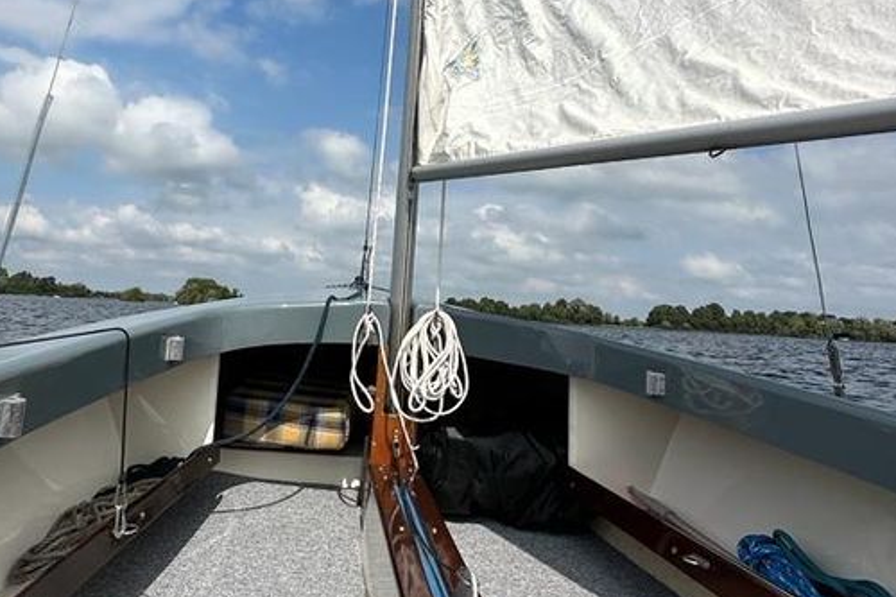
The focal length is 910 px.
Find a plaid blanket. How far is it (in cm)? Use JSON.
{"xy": [292, 422], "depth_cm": 284.6}
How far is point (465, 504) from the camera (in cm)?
251.7
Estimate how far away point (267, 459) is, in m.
2.749
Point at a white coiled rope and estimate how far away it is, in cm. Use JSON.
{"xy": [416, 357], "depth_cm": 215.4}
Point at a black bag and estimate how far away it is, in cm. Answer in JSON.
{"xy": [499, 479], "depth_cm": 252.0}
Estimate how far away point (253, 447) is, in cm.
274.3
